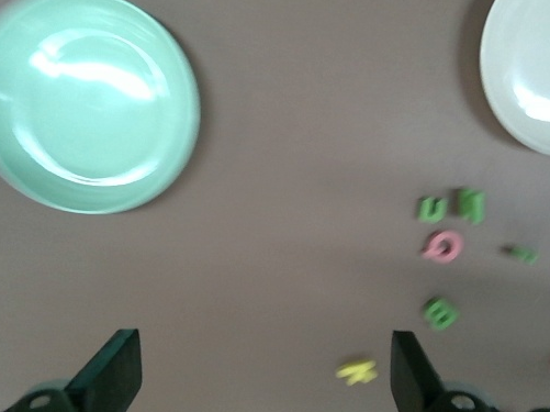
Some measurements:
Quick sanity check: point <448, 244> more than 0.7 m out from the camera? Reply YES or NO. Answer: NO.
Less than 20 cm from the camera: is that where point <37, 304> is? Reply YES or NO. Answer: NO.
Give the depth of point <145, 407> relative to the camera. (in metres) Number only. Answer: 0.478
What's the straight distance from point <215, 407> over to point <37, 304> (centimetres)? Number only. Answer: 21.8
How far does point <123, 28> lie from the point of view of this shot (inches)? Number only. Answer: 15.1
